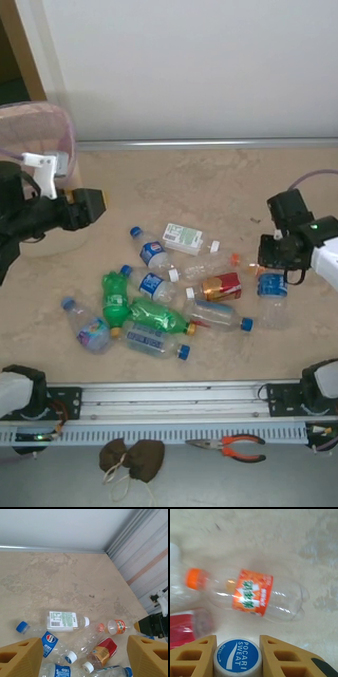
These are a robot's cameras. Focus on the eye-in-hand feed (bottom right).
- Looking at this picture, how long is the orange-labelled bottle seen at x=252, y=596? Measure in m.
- close to 0.162 m
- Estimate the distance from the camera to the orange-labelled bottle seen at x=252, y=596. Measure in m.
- 0.162 m from the camera.
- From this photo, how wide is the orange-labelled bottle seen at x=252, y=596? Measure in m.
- I'd say 0.052 m.
